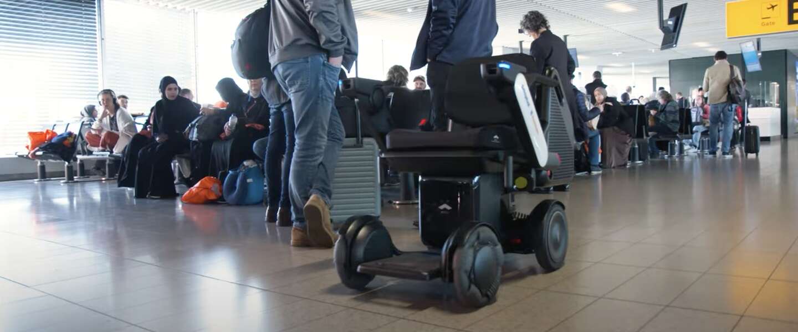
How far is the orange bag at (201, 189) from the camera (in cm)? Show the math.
Opposite edges: (180, 197), (221, 188)
True span ~ 35.2 cm
Span in pixels = sqrt((221 - 180)**2 + (197 - 188)**2) = 42 px
Focal length ~ 620 px
Distance from the camera = focal length * true span / span in pixels = 620 * 35.2 / 42 = 519.6 cm
